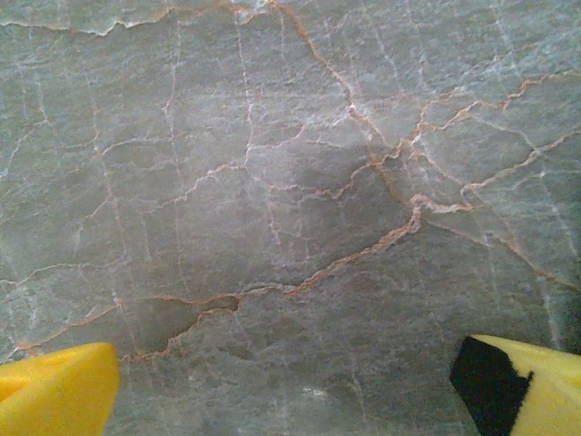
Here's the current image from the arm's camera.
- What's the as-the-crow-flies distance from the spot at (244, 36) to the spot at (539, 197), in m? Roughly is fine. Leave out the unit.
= 0.08
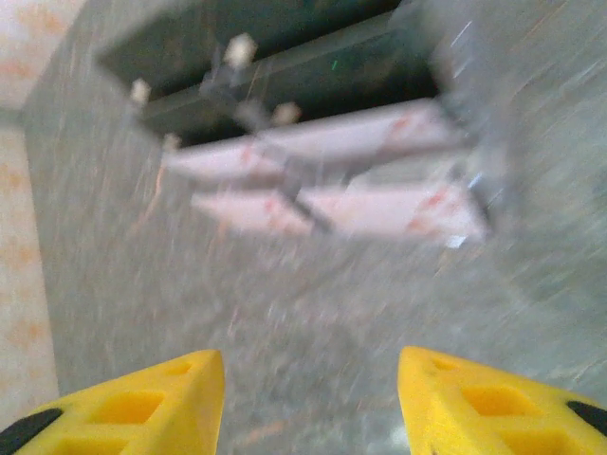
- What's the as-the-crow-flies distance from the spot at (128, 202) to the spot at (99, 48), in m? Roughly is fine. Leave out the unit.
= 0.20
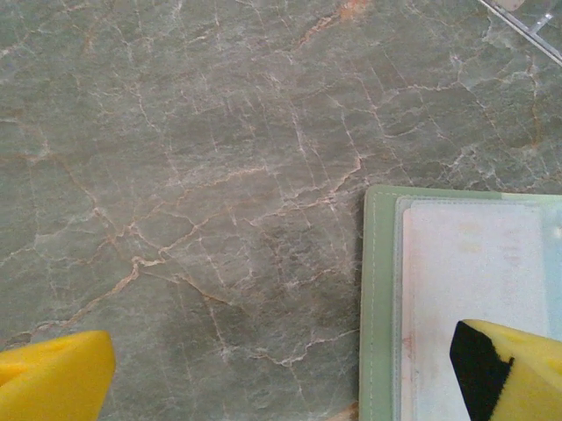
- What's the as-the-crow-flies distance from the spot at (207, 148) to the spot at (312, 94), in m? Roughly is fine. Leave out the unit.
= 0.05
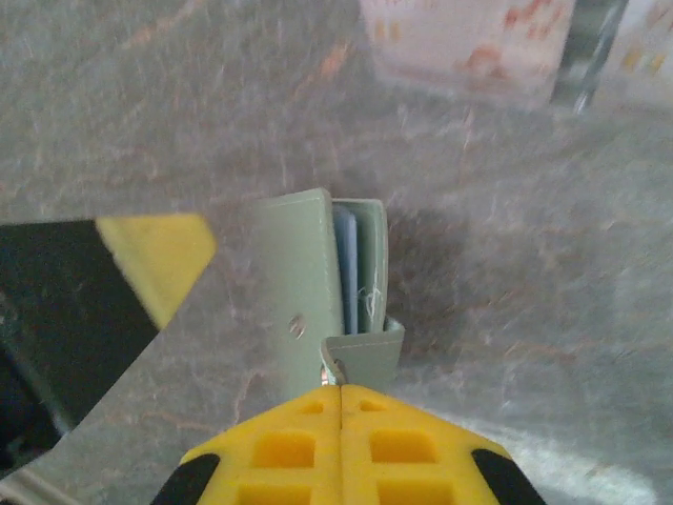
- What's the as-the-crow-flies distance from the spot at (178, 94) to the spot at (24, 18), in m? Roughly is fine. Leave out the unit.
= 0.21
